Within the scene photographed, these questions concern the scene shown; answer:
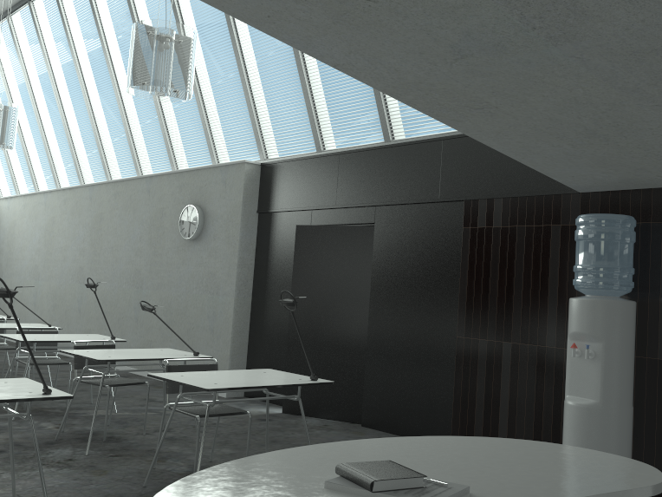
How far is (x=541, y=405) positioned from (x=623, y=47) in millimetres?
3079

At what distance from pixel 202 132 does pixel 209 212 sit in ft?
3.61

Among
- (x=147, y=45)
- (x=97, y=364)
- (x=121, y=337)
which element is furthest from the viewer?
(x=121, y=337)

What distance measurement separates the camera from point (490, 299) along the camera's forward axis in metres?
5.87

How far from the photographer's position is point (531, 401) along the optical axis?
552 cm

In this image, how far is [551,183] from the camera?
553 cm

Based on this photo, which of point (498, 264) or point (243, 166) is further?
point (243, 166)

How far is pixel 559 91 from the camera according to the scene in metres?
3.66

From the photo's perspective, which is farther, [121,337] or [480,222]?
[121,337]

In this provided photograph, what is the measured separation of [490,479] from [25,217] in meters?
12.8

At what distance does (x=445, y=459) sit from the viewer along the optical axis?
2.31 m

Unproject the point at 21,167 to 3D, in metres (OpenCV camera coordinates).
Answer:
(-5.55, -1.45, 14.13)

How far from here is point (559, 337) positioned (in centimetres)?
537

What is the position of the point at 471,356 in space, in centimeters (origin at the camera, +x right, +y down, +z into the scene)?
(110, 84, 597)

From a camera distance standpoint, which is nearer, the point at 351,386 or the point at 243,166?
the point at 351,386

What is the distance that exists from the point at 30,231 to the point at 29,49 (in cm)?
300

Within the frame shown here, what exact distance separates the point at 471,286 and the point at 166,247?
185 inches

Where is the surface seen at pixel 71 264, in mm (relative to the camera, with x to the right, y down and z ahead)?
(-3871, 242, 11752)

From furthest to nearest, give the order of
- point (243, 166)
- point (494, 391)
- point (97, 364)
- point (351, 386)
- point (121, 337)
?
point (121, 337) → point (243, 166) → point (351, 386) → point (97, 364) → point (494, 391)

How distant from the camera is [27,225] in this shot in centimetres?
1341

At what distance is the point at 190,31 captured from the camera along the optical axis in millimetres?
4257

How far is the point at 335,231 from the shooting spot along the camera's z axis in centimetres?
727

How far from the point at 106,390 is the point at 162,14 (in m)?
4.42
